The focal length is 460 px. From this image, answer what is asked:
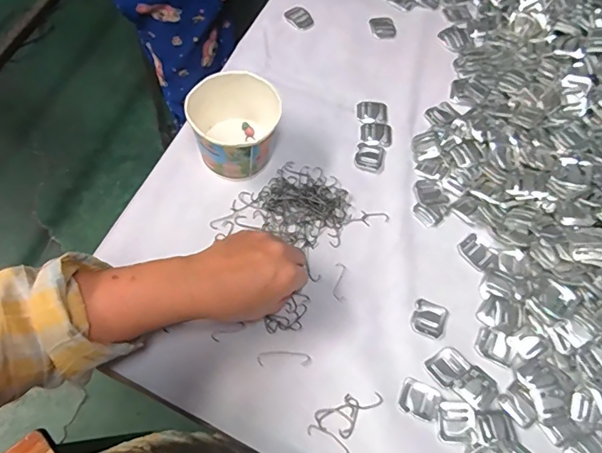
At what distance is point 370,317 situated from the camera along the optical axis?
0.45 m

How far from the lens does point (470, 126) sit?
53.6 centimetres

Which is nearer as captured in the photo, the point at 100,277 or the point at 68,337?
the point at 68,337

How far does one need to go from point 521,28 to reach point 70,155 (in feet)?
4.10

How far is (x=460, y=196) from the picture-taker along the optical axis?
512 mm

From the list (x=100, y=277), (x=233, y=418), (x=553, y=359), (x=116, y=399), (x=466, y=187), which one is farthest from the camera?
(x=116, y=399)

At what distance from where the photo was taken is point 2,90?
1.47 metres

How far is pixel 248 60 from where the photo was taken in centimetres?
59.1

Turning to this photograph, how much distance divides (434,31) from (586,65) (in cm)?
18.0

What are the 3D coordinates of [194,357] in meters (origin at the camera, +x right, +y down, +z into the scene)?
(-0.100, 0.122, 0.417)

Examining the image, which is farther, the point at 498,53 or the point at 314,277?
the point at 498,53

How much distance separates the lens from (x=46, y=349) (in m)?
0.30

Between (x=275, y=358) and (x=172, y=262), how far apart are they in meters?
0.14

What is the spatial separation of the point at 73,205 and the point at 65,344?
109.2cm

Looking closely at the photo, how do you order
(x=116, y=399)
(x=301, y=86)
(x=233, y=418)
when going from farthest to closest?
(x=116, y=399) > (x=301, y=86) > (x=233, y=418)

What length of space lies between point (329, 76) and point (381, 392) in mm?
376

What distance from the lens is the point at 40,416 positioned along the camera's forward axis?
108.2cm

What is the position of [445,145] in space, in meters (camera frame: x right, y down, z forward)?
(0.160, -0.089, 0.534)

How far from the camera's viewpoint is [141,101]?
4.424 ft

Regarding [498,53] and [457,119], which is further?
[498,53]

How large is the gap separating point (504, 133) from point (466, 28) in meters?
0.19

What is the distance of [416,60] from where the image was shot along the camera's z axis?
60.3 cm

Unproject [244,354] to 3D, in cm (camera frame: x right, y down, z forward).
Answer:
(-5.4, 11.9, 42.1)
